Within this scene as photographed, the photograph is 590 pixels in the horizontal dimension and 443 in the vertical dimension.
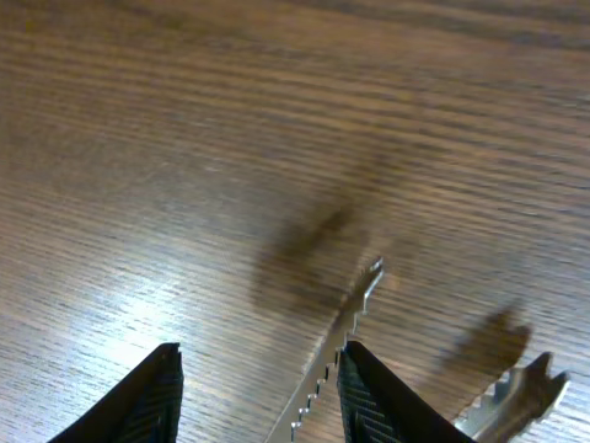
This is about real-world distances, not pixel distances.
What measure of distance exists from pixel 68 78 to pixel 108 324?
0.07 m

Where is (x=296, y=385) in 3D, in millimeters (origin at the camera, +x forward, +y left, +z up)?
(113, 0, -46)

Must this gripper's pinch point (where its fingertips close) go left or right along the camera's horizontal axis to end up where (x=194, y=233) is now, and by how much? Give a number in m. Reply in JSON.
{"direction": "left", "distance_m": 0.019}

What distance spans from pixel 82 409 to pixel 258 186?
0.352ft

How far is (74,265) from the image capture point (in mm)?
121

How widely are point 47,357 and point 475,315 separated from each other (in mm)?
138

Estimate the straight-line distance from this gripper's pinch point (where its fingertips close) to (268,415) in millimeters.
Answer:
33

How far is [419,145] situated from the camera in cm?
9.0

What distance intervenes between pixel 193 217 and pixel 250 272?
2.1cm

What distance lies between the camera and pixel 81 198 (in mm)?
114

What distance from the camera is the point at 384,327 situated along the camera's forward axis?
10.2 cm

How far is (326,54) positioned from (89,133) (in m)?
0.07

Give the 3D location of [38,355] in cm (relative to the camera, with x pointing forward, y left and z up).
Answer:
(13.5, 9.2, -4.8)

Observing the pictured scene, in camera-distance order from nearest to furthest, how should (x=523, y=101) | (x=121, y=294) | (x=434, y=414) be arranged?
1. (x=434, y=414)
2. (x=523, y=101)
3. (x=121, y=294)

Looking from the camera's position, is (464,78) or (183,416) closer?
(464,78)

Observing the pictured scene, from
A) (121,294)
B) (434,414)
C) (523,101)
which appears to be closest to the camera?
(434,414)

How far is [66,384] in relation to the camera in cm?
13.5

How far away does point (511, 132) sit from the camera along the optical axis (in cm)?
8.5

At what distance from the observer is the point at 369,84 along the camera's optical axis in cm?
8.9

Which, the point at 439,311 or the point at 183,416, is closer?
the point at 439,311

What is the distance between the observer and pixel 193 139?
0.333ft

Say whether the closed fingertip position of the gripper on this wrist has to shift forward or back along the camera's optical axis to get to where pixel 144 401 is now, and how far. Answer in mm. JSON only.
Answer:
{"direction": "back", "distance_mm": 28}

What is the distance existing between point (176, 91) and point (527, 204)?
8.5 centimetres

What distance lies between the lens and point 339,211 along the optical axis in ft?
0.32

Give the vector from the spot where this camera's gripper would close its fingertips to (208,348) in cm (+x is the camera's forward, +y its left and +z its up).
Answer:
(2.2, 1.7, -0.4)

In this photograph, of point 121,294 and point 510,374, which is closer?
point 510,374

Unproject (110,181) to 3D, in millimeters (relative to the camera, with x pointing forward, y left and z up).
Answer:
(111, 53, 12)
